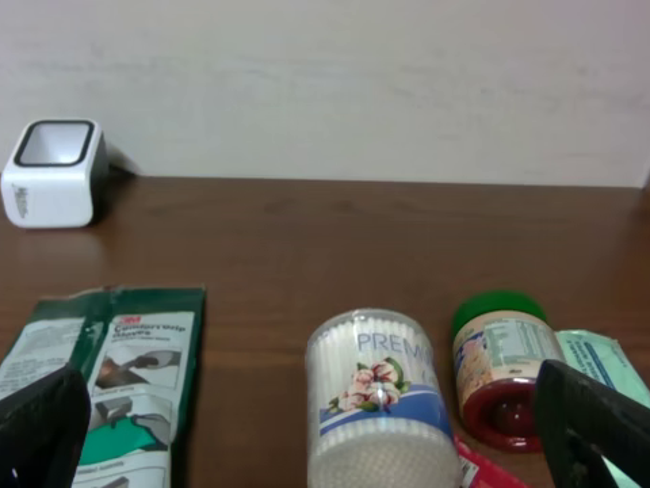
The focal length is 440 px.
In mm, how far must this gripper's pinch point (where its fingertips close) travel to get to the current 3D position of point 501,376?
189

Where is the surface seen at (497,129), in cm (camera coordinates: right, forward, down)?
(23.5, 60.9, -15.6)

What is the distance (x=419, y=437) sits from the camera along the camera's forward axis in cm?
20.2

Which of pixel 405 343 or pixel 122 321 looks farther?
pixel 122 321

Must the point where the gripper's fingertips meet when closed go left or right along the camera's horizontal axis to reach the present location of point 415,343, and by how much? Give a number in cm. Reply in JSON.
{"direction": "right", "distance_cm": 5.5}

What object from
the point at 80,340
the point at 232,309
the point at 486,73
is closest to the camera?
the point at 80,340

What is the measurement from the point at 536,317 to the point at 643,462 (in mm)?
245

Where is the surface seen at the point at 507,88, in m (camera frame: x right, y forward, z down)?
(0.237, 0.581, -0.202)

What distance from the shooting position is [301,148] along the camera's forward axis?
0.60 meters

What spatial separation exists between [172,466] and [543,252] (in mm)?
432

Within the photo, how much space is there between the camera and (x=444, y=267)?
1.488 feet

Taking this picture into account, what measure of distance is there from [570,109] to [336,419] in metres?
0.57

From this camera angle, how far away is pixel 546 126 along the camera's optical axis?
2.012 ft

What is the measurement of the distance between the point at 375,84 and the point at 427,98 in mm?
71

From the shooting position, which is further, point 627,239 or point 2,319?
point 627,239

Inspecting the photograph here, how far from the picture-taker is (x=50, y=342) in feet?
1.00

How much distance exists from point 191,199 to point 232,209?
5.7cm

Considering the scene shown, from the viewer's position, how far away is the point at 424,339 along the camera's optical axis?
26.4 cm

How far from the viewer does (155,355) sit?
0.29 m

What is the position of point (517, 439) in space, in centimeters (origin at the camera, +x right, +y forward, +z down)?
(11.5, 26.7, 11.7)

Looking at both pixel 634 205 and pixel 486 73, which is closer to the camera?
pixel 486 73

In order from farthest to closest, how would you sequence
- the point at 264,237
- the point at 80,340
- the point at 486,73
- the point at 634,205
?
the point at 634,205
the point at 486,73
the point at 264,237
the point at 80,340

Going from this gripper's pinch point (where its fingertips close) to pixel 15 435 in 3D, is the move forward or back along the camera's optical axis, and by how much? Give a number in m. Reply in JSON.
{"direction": "back", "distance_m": 0.025}

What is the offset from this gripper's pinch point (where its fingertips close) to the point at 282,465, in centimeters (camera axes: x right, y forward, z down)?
(-2.0, 16.2, 9.6)

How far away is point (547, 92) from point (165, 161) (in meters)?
0.52

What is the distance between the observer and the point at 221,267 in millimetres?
422

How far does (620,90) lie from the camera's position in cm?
59.5
